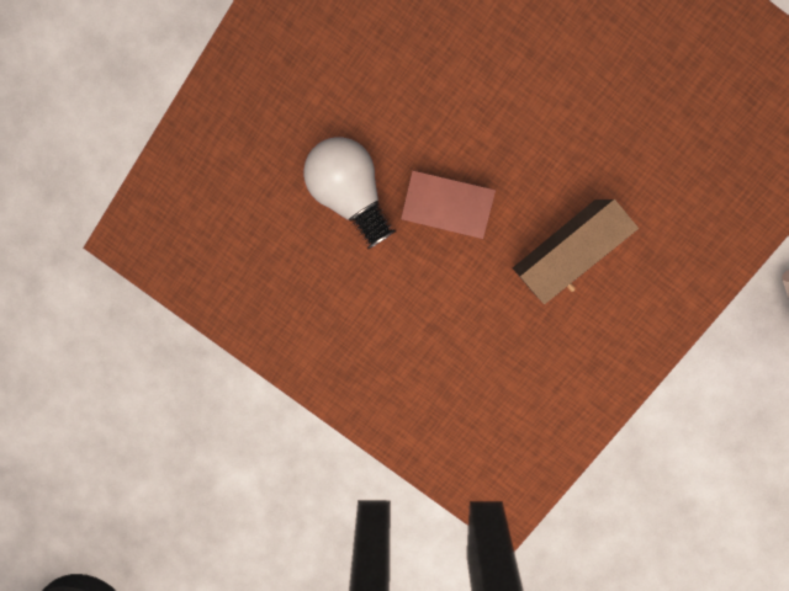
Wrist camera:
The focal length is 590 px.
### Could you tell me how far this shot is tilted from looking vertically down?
10°

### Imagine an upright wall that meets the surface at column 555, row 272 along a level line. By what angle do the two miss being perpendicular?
0°

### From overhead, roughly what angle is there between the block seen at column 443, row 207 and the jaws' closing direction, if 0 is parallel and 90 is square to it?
13°

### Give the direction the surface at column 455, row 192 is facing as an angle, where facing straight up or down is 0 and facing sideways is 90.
0°

